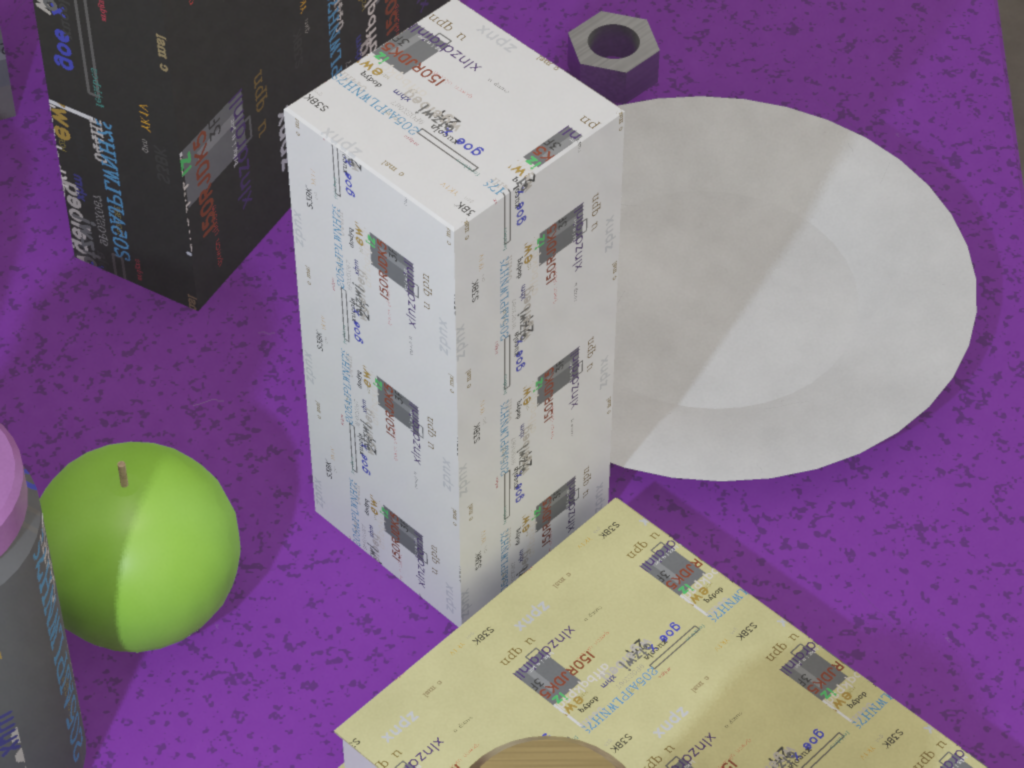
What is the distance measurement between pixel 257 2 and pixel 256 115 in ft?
0.160

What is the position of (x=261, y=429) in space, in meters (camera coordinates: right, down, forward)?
(-0.088, 0.016, 1.001)

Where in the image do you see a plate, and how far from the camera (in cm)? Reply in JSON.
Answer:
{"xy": [775, 292], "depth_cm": 104.0}

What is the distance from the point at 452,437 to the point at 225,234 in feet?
0.644

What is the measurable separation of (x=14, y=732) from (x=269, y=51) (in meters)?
0.282

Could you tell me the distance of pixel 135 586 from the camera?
0.894 m

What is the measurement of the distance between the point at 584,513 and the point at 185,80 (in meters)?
0.199

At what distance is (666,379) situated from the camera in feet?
3.318

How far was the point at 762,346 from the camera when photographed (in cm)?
102.2

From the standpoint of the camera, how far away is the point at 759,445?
3.218 ft

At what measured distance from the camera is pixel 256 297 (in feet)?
3.422

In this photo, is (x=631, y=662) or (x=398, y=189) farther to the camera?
(x=631, y=662)

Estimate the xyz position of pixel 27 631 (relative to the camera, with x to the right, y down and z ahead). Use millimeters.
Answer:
(-140, 72, 823)

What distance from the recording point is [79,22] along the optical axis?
0.957 m

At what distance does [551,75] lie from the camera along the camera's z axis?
0.844 metres

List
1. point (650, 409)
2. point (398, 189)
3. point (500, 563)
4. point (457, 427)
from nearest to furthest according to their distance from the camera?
point (398, 189) < point (457, 427) < point (500, 563) < point (650, 409)

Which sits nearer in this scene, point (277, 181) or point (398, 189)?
point (398, 189)

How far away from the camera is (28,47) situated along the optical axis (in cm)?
113.4
